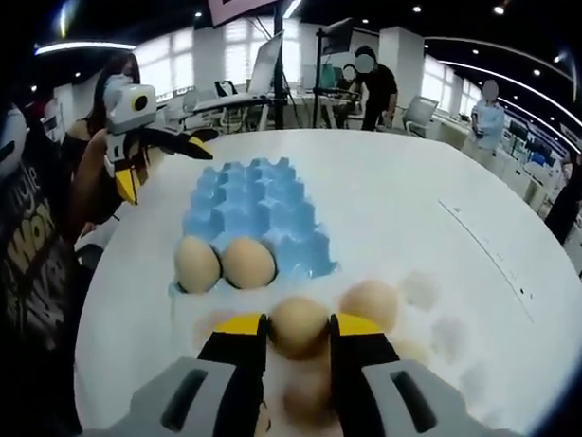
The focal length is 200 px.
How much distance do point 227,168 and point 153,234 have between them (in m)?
0.156

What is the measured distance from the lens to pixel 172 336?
128mm

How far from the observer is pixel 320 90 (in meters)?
1.542

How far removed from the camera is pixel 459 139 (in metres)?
1.842

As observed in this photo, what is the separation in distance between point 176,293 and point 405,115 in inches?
99.80

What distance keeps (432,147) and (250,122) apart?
1.948 metres

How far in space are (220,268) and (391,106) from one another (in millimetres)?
2401

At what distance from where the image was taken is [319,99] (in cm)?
169.8

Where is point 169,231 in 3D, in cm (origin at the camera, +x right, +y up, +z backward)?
(-16.2, -1.7, -23.2)

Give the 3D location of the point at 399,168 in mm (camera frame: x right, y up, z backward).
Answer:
(247, 116, -401)

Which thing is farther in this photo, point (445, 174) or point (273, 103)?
point (273, 103)

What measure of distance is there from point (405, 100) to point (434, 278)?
14.571ft

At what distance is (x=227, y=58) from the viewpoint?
9.687 ft

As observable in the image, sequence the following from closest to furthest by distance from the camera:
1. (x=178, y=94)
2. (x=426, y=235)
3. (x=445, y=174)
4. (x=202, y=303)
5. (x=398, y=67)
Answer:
(x=202, y=303) < (x=426, y=235) < (x=445, y=174) < (x=398, y=67) < (x=178, y=94)

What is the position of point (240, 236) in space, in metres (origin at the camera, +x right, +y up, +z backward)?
(-0.049, -0.017, -0.188)

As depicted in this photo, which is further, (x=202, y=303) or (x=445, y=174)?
(x=445, y=174)

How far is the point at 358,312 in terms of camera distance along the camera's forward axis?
0.376 feet

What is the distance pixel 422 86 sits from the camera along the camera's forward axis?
9.733 feet

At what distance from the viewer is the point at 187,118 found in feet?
10.314

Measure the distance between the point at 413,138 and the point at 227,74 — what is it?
4.049m

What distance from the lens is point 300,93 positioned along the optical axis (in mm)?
2062

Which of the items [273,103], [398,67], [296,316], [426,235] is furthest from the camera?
[398,67]

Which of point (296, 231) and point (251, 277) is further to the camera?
point (296, 231)
